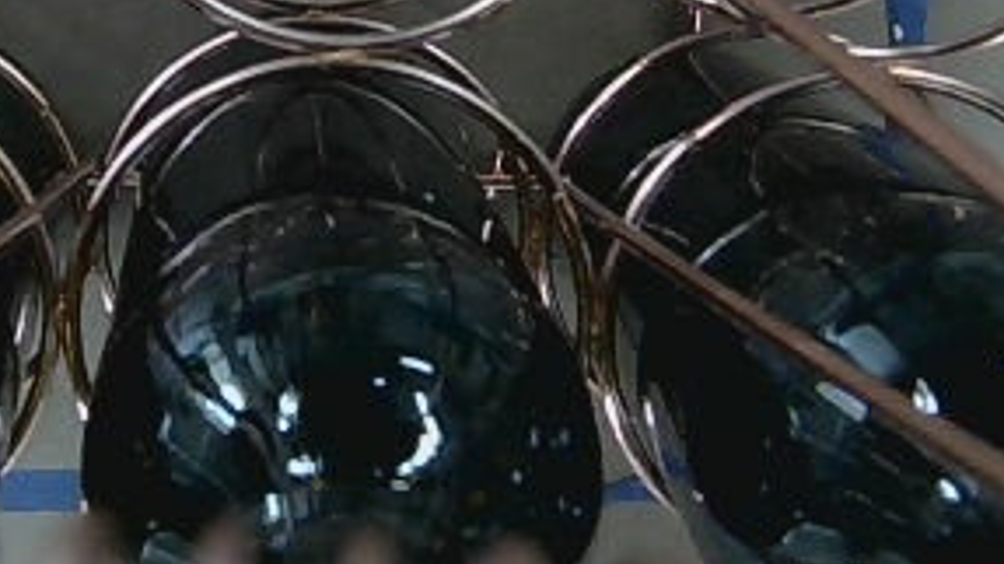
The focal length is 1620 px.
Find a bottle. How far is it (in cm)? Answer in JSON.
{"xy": [337, 359], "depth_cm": 20.5}
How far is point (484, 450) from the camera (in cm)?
20.3
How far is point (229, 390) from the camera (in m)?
0.21
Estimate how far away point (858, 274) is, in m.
0.22
